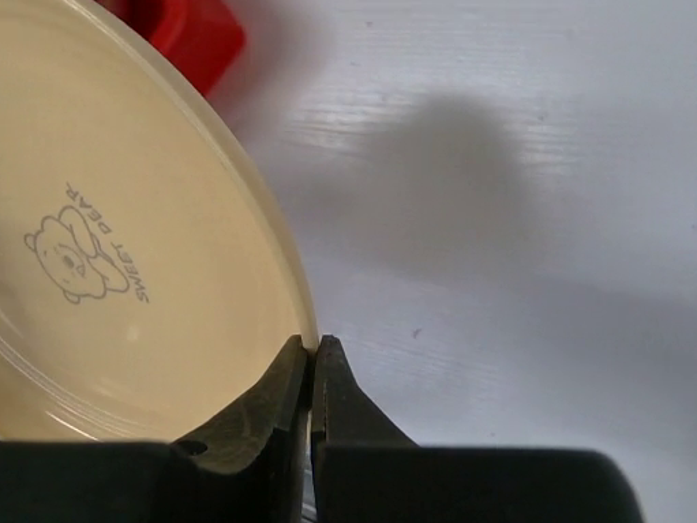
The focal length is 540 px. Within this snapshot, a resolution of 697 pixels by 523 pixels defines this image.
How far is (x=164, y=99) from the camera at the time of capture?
0.131m

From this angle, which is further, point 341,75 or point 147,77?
point 341,75

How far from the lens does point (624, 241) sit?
0.866ft

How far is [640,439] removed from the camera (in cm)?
27.2

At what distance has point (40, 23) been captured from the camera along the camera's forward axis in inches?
5.26

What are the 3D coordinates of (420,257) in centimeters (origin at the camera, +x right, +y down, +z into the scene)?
(4.2, -0.2, 31.2)

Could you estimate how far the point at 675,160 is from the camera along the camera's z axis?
0.821ft

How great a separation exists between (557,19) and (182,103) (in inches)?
8.33

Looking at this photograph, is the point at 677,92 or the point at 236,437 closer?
the point at 236,437

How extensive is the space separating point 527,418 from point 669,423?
0.068 meters

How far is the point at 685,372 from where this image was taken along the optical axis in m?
0.260

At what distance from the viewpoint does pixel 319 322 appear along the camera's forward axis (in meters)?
0.349

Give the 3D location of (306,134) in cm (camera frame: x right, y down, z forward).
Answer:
(-2.6, -7.8, 33.4)

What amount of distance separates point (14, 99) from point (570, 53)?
0.238 meters

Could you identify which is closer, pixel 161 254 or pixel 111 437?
pixel 161 254

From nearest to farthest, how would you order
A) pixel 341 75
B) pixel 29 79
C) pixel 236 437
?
1. pixel 236 437
2. pixel 29 79
3. pixel 341 75

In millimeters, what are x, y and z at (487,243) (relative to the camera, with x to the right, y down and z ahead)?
(76, -10, 294)

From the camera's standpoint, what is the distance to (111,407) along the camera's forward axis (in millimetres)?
204

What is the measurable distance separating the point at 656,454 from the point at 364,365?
0.540 feet

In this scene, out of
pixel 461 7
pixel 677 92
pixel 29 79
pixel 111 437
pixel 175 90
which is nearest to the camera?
pixel 175 90

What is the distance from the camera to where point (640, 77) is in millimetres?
252

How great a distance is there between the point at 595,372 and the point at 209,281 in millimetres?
213

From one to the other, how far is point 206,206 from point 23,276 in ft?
0.310
